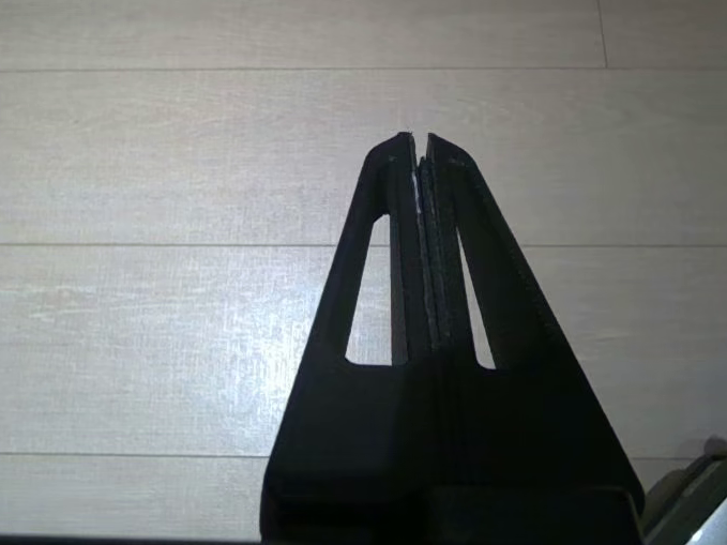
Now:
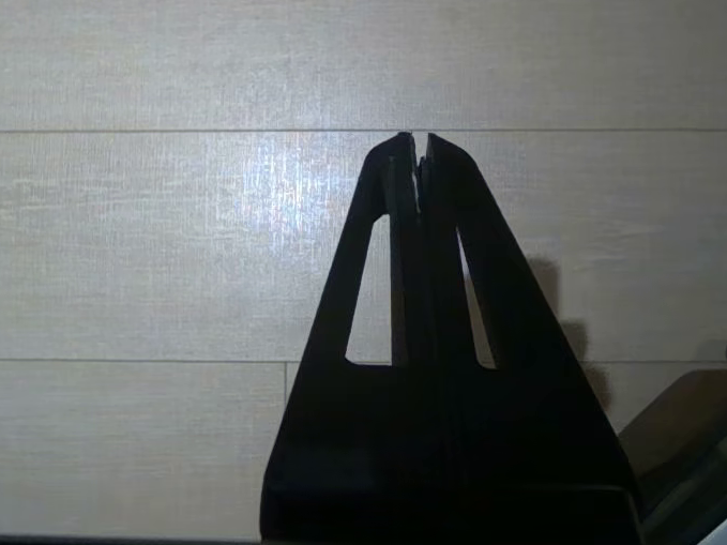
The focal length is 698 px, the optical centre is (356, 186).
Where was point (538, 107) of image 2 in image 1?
[516, 226]
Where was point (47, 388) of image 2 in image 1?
[66, 481]
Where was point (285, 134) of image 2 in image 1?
[297, 248]
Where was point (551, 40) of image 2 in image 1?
[525, 171]
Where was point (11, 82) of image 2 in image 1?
[63, 203]
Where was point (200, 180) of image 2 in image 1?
[221, 287]
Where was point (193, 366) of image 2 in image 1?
[205, 460]
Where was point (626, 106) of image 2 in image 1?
[593, 226]
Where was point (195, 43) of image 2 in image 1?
[223, 172]
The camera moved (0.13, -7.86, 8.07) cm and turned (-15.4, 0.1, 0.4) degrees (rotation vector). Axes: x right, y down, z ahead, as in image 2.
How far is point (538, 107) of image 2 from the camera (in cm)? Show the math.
Match in image 1: (516, 226)
Lens distortion: small
Without the rotation = (516, 226) rotated by (15.4, -0.1, -0.4) degrees = (518, 35)
Disparity in y = 35 - 107 = -72 px
Pixels from centre = 35 - 186 = -151 px
Depth = (focal length * move down - pixels from centre * move ahead) / disparity = (698 * (-7.86) - (-151) * 8.07) / (-72) = (-5486.28 - (-1218.57)) / (-72) = -4267.71 / (-72) = 59.3 cm
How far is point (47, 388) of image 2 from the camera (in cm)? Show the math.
Match in image 1: (66, 481)
Lens distortion: small
Without the rotation = (66, 481) rotated by (15.4, -0.1, -0.4) degrees = (87, 280)
Disparity in y = 280 - 388 = -108 px
Pixels from centre = 280 - 186 = 94 px
Depth = (focal length * move down - pixels from centre * move ahead) / disparity = (698 * (-7.86) - 94 * 8.07) / (-108) = (-5486.28 - 758.58) / (-108) = -6244.86 / (-108) = 57.8 cm
